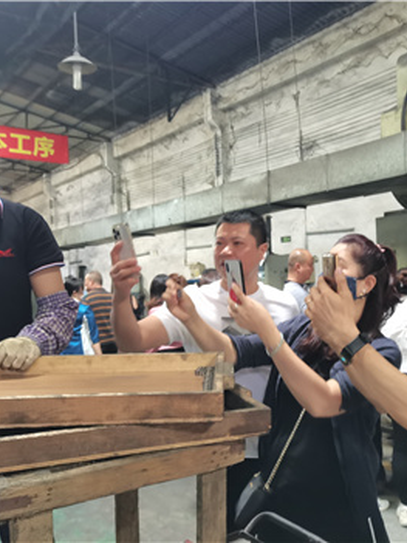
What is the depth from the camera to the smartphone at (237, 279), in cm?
147.0
